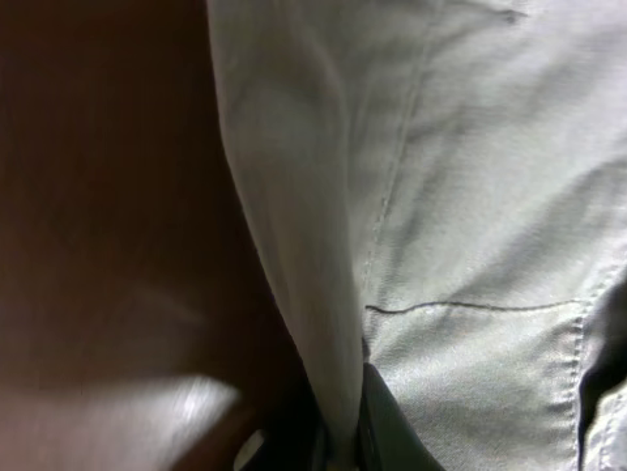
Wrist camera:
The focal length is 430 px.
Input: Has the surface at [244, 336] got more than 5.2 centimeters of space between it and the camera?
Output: yes
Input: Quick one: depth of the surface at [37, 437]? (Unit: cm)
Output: 8.1 centimeters
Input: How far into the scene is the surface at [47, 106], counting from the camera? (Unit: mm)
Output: 65 millimeters
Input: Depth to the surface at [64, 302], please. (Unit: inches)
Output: 2.9 inches
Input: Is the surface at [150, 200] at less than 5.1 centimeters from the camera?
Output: no
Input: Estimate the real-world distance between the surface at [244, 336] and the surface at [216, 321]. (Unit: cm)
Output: 0.8 centimeters
